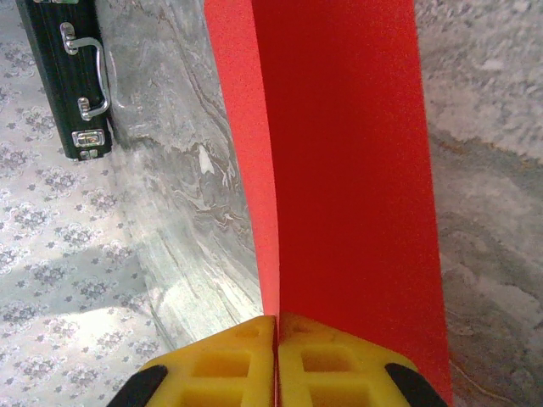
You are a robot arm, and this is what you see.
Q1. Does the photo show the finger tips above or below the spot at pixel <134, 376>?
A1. above

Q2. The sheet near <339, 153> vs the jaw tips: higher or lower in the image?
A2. higher

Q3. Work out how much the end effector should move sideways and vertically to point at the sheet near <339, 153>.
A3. right 1.7 centimeters, then up 4.7 centimeters

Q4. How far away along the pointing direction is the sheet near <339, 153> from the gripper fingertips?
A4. 1.5 centimeters

